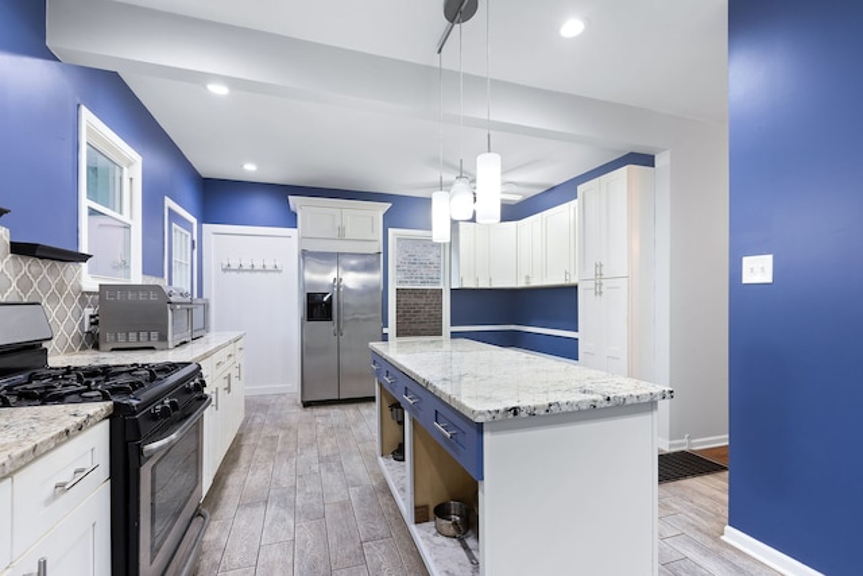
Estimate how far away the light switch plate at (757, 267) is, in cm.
180.0
